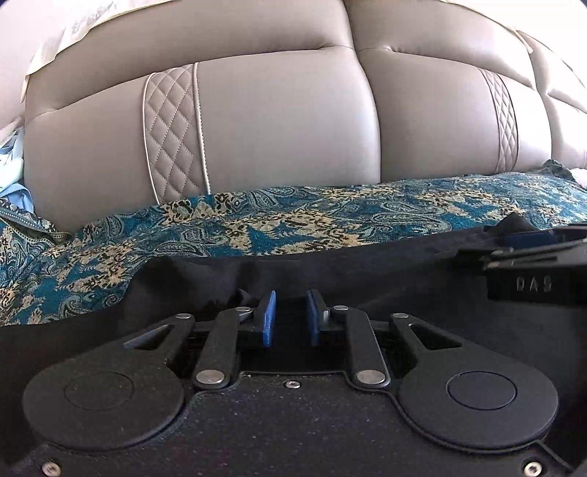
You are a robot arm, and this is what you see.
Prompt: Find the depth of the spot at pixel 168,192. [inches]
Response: about 14.7 in

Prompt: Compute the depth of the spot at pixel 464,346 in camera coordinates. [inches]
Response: about 2.6 in

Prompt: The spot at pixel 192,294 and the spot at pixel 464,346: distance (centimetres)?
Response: about 14.8 cm

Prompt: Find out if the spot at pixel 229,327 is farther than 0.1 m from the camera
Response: no

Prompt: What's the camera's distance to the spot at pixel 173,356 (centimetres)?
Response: about 6.7 cm

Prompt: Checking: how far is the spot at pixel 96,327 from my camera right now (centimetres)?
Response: about 14.1 cm

